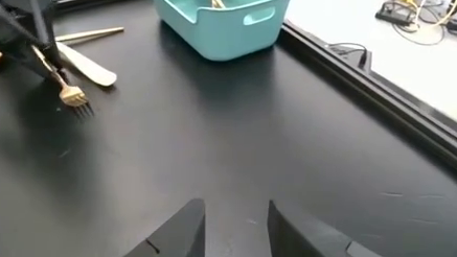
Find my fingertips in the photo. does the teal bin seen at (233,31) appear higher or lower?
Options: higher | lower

higher

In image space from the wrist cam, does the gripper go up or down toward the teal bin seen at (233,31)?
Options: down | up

up

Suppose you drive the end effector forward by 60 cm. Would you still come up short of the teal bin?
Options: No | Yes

No

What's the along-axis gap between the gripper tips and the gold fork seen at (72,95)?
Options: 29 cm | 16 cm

29 cm

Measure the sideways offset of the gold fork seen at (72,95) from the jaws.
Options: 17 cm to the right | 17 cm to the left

17 cm to the left

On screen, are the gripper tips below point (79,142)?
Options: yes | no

yes

